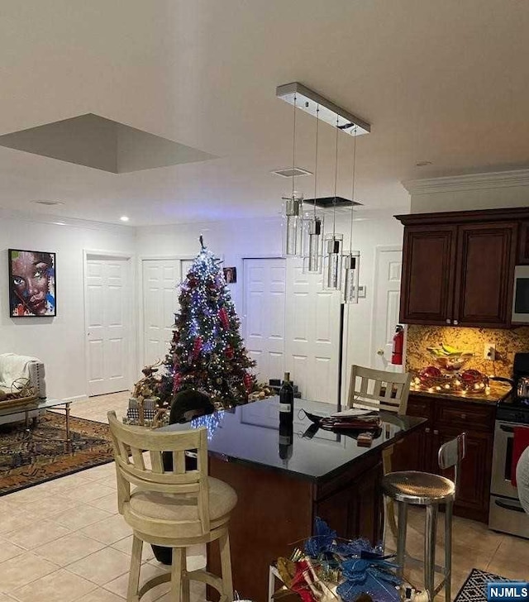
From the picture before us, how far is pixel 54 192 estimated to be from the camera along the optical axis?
16.9 ft

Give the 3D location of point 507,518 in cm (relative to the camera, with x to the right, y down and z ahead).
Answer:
(170, 152, 350)

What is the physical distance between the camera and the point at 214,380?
545 cm

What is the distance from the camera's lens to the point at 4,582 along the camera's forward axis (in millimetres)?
2836

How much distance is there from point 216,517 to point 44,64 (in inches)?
81.4

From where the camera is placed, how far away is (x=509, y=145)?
326cm

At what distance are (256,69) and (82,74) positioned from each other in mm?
792

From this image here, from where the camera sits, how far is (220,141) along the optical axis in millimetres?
3248

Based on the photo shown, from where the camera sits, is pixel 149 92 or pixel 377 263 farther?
pixel 377 263

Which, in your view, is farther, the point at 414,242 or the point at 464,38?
the point at 414,242

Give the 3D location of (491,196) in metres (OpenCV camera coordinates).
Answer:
(1.85, -0.85, 4.08)

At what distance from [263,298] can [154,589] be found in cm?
463

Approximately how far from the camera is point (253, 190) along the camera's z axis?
494 cm

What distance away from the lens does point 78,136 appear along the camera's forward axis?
395cm

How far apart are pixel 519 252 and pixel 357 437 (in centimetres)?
215

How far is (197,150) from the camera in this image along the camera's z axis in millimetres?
3701

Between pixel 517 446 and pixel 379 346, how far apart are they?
8.99 feet

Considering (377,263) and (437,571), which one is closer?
(437,571)

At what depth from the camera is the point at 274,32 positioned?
6.03ft

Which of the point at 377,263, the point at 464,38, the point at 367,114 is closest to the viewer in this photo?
the point at 464,38

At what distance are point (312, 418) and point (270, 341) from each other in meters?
4.16

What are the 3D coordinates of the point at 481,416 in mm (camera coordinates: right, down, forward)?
(1570, 834, 3621)

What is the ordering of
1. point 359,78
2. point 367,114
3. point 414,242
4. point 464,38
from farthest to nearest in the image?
point 414,242, point 367,114, point 359,78, point 464,38
